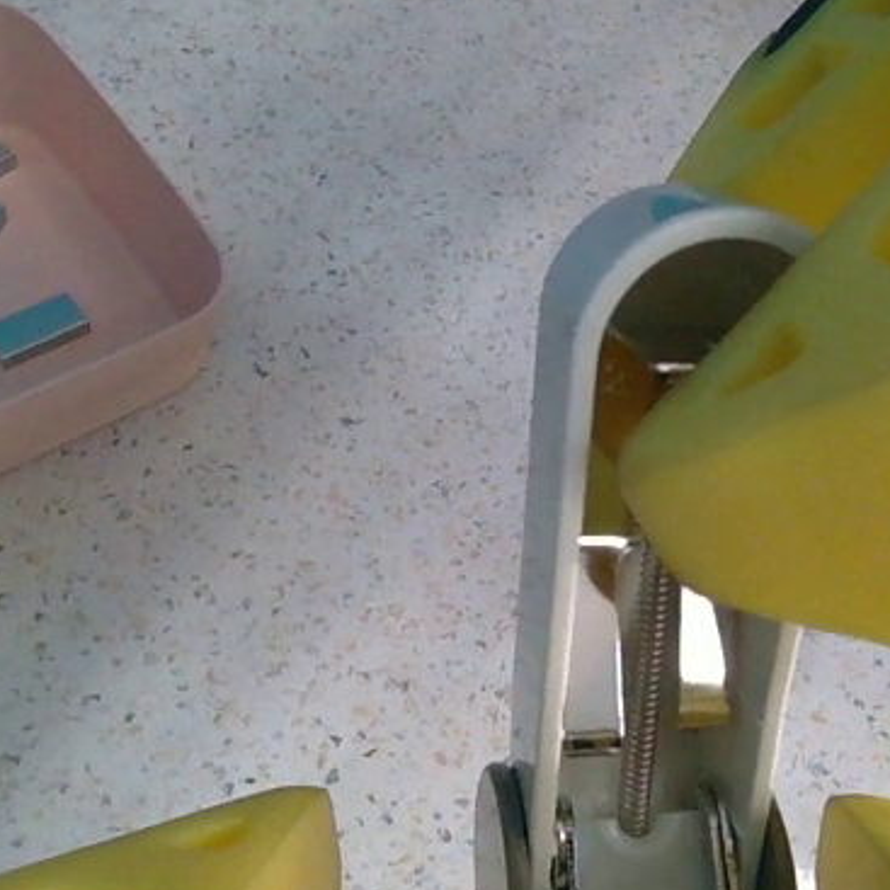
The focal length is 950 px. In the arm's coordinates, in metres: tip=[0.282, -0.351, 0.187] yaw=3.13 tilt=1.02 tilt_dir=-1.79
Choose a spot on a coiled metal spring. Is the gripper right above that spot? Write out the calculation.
Coiled metal spring: pixel (641, 692)
Where the gripper would land: (575, 842)
Offset right in the picture ≈ -0.001 m
Offset up in the picture ≈ 0.009 m
Picture right, in the arm's axes = (cos(yaw), sin(yaw)) = (cos(3.13), sin(3.13)) = (-1.000, 0.012)
Picture up, in the arm's axes = (-sin(yaw), cos(yaw)) = (-0.012, -1.000)
Move = offset right × picture right + offset up × picture up = -0.001 × (-1.000, 0.012) + 0.009 × (-0.012, -1.000) = (0.001, -0.009) m
Goal = tip + move = (0.282, -0.351) + (0.001, -0.009) = (0.283, -0.360) m
Distance to move = √(0.001² + (-0.009)²) = 0.009 m
Lined up (within 0.02 m)? 0.009 < 0.02, so yes
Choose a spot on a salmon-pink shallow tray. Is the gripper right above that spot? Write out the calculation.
Salmon-pink shallow tray: pixel (151, 377)
Where the gripper would land: (575, 842)
Offset right in the picture ≈ -0.078 m
Offset up in the picture ≈ 0.142 m
Picture right, in the arm's axes = (cos(yaw), sin(yaw)) = (cos(3.13), sin(3.13)) = (-1.000, 0.012)
Picture up, in the arm's axes = (-sin(yaw), cos(yaw)) = (-0.012, -1.000)
Move = offset right × picture right + offset up × picture up = -0.078 × (-1.000, 0.012) + 0.142 × (-0.012, -1.000) = (0.076, -0.143) m
Goal = tip + move = (0.282, -0.351) + (0.076, -0.143) = (0.358, -0.494) m
Distance to move = √(0.076² + (-0.143)²) = 0.162 m
Lined up (within 0.02 m)? 0.162 ≥ 0.02, so no
